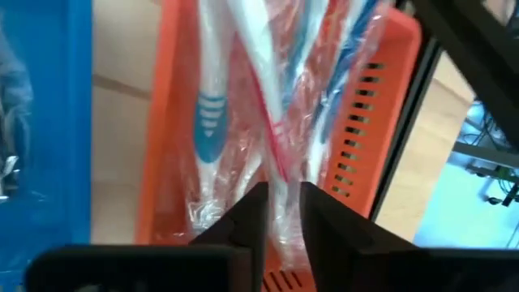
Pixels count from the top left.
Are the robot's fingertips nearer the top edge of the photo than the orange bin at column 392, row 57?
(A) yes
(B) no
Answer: (B)
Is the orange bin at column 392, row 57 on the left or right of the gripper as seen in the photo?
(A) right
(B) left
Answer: (A)
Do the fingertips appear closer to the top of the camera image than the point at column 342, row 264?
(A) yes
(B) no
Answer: (A)
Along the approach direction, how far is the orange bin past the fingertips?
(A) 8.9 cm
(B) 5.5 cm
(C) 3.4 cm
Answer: (C)
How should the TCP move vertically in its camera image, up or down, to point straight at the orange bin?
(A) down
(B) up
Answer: (B)
